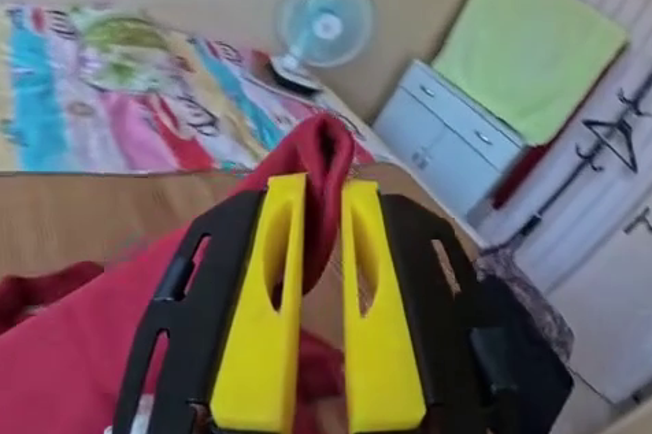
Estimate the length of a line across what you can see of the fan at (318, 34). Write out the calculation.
Real span: about 37.3 cm
Edges: (284, 0), (346, 62)
Span in the image = sqrt((346 - 284)^2 + (62 - 0)^2) = 88 px
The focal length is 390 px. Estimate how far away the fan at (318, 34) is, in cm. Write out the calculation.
Distance from the camera = focal length * real span / span in the image = 390 * 37.3 / 88 = 165.3 cm
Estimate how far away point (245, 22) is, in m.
1.669
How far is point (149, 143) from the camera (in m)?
0.879
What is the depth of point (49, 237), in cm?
52.8
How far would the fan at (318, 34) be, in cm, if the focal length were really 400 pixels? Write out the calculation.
Distance from the camera = focal length * real span / span in the image = 400 * 37.3 / 88 = 169.5 cm
